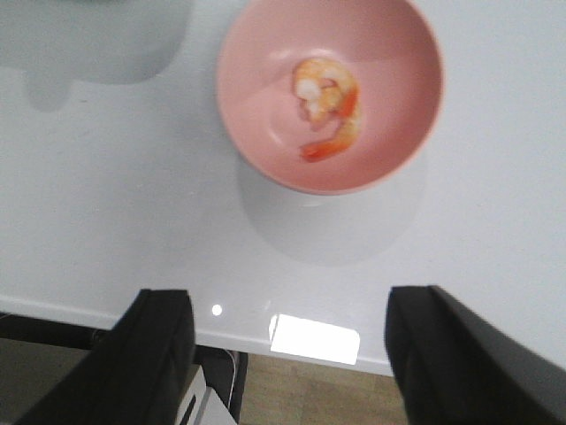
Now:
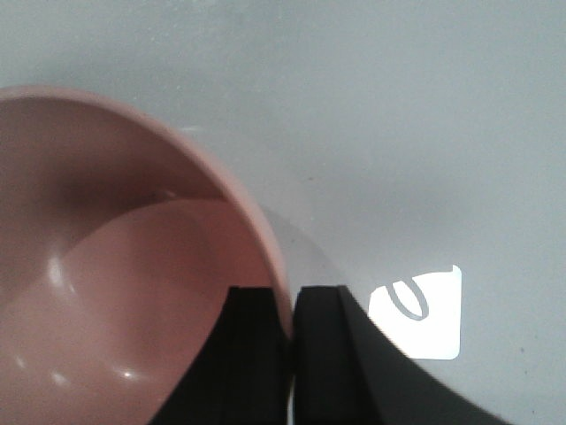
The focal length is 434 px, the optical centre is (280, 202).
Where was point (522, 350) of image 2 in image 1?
[481, 208]
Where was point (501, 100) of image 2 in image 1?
[493, 78]
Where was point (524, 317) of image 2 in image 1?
[485, 190]
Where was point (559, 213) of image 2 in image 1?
[510, 141]
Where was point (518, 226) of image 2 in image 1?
[490, 142]
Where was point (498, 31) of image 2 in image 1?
[497, 45]
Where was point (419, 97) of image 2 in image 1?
[455, 64]
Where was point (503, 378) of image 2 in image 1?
[469, 222]
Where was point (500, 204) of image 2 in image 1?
[483, 129]
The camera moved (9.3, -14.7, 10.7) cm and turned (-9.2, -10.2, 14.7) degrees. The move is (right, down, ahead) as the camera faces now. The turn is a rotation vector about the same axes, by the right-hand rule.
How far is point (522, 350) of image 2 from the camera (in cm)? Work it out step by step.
In image 1: (481, 208)
Lens distortion: small
Corrected for the turn = (481, 208) rotated by (9.2, 10.2, -14.7) degrees = (574, 66)
Shift in y = 66 - 350 = -284 px
Pixels from centre = 66 - 202 = -136 px
Depth = (focal length * move down - pixels from centre * move ahead) / shift = (434 * (-14.7) - (-136) * 10.7) / (-284) = (-6379.8 - (-1455.2)) / (-284) = -4924.6 / (-284) = 17.3 cm
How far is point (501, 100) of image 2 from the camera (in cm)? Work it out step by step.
In image 1: (493, 78)
Lens distortion: small
Corrected for the turn = (493, 78) rotated by (9.2, 10.2, -14.7) degrees = (563, -93)
Shift in y = -93 - 100 = -193 px
Pixels from centre = -93 - 202 = -295 px
Depth = (focal length * move down - pixels from centre * move ahead) / shift = (434 * (-14.7) - (-295) * 10.7) / (-193) = (-6379.8 - (-3156.5)) / (-193) = -3223.3 / (-193) = 16.7 cm
